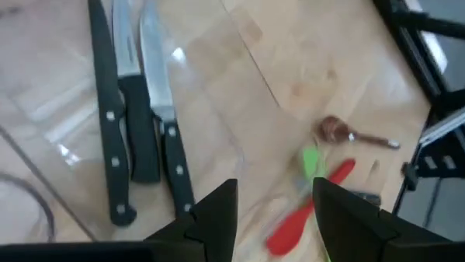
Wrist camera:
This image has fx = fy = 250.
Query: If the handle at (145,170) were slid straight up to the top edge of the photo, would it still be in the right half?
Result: No
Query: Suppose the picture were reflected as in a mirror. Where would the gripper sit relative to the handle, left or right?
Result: Left
